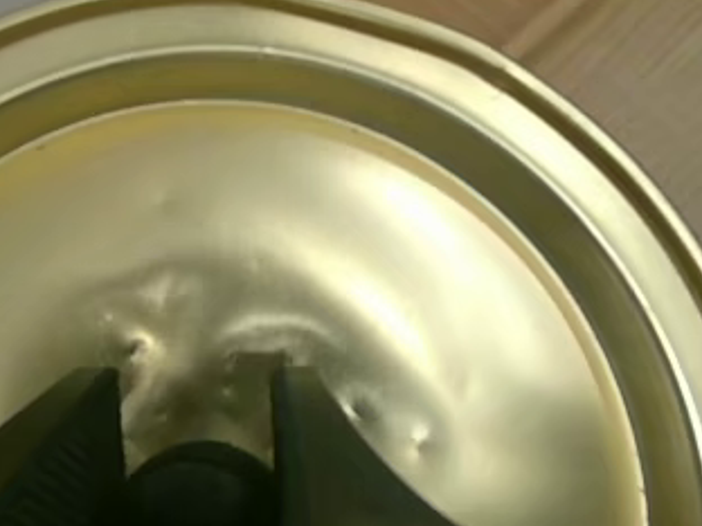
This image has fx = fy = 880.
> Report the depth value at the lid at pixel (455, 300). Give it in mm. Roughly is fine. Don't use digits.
one hundred forty-one millimetres
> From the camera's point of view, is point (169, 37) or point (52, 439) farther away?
point (169, 37)
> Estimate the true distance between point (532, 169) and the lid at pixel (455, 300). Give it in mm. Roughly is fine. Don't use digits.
twenty-four millimetres
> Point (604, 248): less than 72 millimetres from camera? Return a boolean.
false
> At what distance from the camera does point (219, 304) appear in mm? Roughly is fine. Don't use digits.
one hundred thirty-eight millimetres
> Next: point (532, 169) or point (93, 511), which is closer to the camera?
point (93, 511)
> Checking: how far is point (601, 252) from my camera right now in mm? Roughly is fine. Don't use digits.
one hundred thirty-six millimetres
